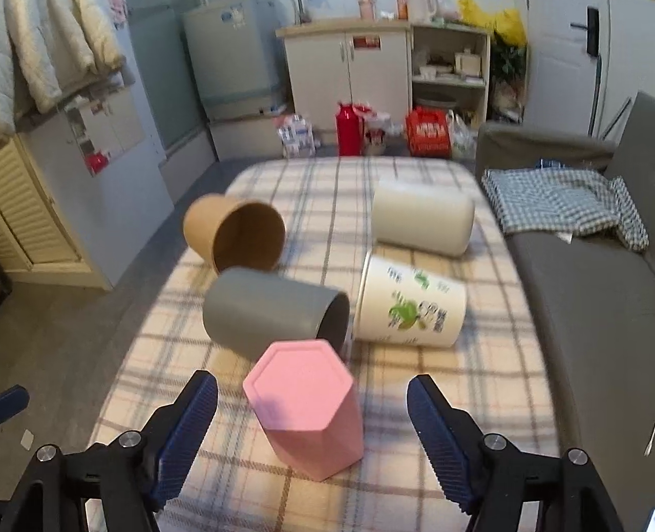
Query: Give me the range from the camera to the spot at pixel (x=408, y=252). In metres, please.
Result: 0.339
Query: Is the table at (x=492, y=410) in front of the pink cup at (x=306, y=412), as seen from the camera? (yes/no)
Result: No
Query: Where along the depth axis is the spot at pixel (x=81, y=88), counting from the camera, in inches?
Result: 30.2
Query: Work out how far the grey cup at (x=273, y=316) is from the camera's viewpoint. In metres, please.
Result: 0.204
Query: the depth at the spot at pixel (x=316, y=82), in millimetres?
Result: 1656
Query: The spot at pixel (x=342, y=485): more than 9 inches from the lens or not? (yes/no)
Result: No
